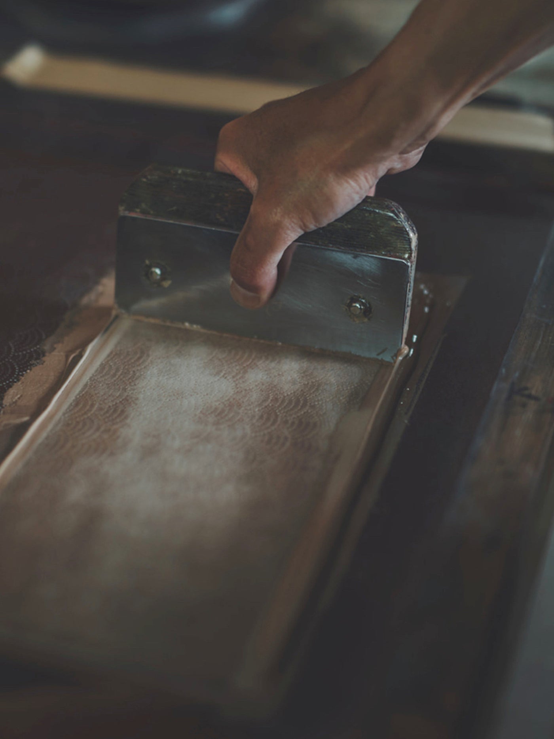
**Question:** Work out how long the metal spreader tool near 313,289 is.
Options: 44 centimetres | 97 centimetres | 9 centimetres | 20 centimetres
**Answer:** 20 centimetres

**Question:** Work out how far the metal spreader tool near 313,289 is from the camera's viewpoint.
Options: 40 centimetres | 150 centimetres | 21 centimetres | 78 centimetres
**Answer:** 78 centimetres

